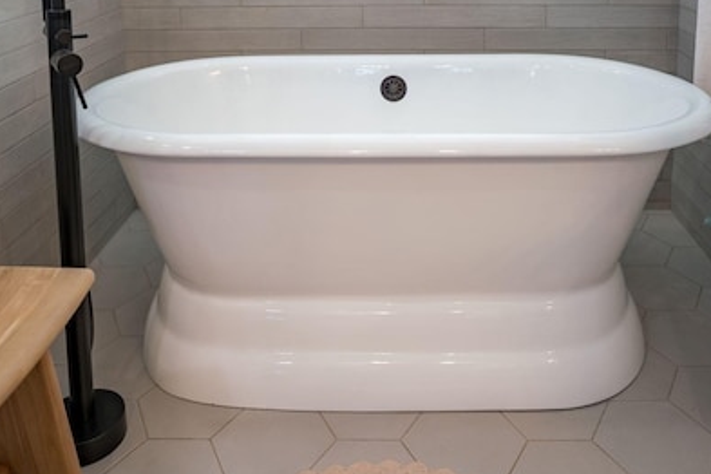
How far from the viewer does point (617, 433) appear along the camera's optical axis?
227 centimetres

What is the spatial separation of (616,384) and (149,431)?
3.73 ft

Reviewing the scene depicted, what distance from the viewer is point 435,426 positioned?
91.3 inches

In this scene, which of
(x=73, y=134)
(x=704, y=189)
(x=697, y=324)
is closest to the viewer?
(x=73, y=134)

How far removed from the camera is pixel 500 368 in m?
2.38

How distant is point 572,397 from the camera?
2379mm

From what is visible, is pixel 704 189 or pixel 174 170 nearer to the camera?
pixel 174 170

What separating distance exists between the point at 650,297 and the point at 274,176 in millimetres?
1359

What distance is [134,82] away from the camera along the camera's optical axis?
2758 millimetres

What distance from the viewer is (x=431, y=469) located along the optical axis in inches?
84.2

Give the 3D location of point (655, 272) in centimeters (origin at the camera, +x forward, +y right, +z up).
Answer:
(315, 97, -11)

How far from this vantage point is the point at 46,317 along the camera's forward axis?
66.4 inches

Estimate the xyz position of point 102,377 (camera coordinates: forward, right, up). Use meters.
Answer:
(2.56, -0.65, -0.36)

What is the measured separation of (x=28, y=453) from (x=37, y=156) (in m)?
1.13

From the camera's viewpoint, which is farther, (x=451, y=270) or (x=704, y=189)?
(x=704, y=189)

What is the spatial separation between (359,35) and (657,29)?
106cm

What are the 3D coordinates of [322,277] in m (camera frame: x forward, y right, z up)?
(2.37, -0.08, -0.10)

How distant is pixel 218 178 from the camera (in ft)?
7.24

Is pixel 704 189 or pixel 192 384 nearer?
pixel 192 384

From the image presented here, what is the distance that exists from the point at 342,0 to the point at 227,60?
2.06ft

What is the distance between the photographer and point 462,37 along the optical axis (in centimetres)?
349

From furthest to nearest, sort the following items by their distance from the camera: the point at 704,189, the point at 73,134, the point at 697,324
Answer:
the point at 704,189, the point at 697,324, the point at 73,134

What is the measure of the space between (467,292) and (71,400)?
96 centimetres
